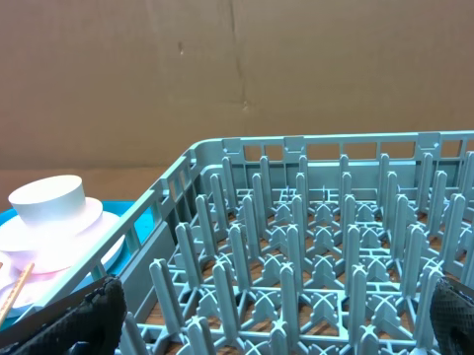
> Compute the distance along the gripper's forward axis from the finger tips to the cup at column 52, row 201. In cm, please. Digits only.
24.1
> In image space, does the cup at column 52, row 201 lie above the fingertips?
yes
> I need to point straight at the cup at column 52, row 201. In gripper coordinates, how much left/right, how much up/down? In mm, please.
left by 254 / down by 104
